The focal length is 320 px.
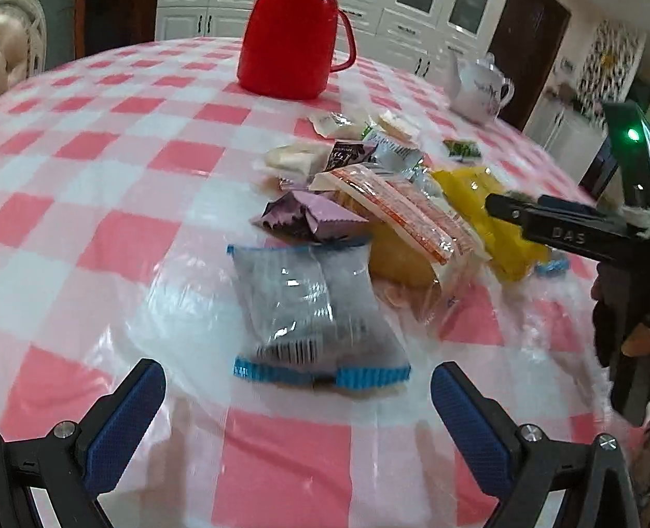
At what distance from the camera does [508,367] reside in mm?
178

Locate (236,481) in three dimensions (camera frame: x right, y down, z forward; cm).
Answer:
(-3.3, 8.8, 10.3)

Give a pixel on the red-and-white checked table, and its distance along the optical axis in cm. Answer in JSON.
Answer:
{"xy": [43, 182], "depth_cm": 18.2}

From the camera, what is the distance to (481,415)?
0.252 feet

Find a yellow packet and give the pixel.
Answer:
[503,227]

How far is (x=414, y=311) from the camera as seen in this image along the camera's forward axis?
0.190 meters

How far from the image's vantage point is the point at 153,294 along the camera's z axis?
0.497 feet

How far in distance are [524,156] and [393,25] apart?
1740 mm

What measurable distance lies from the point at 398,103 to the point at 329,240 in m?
0.476

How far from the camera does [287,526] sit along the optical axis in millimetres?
94

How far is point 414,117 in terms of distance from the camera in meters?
0.482

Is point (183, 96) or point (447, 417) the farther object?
point (183, 96)

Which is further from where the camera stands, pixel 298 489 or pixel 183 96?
pixel 183 96

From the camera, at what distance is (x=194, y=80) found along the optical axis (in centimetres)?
39.2

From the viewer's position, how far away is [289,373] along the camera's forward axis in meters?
0.136

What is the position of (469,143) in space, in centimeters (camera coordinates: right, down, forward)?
(20.0, -16.3, 38.4)

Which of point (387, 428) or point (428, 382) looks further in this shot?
point (428, 382)

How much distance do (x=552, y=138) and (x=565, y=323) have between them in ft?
11.278

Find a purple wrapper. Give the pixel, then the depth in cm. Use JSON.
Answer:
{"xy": [313, 218], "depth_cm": 15.9}

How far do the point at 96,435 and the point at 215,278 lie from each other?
11.8 cm
